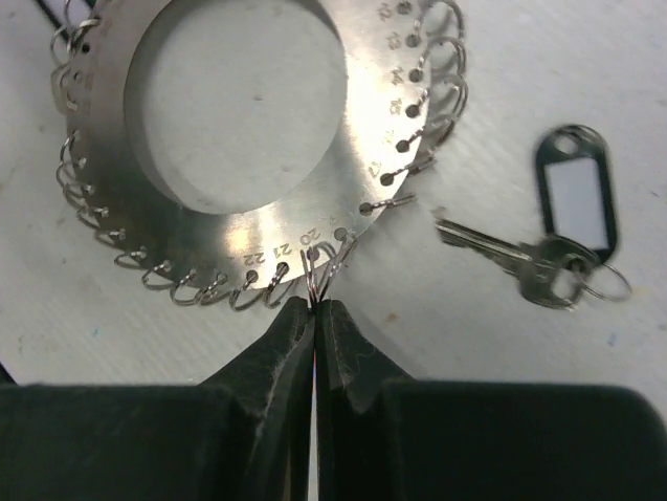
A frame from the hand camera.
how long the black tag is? I'd say 3.9 cm.
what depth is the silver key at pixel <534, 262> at About 15.4 cm.
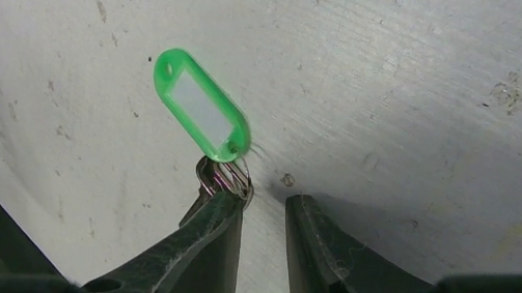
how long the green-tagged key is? I'd say 4.9 cm.
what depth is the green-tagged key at About 16.1 cm.
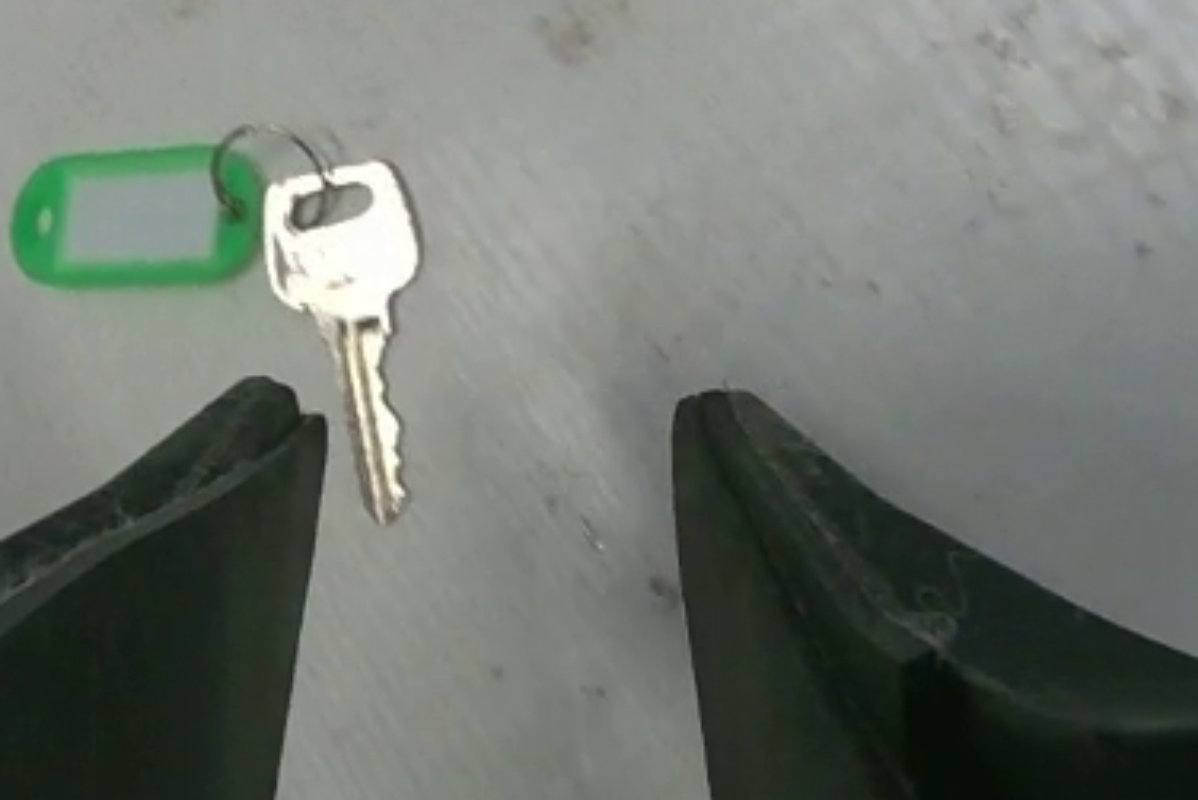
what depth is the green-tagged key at About 22.5 cm.
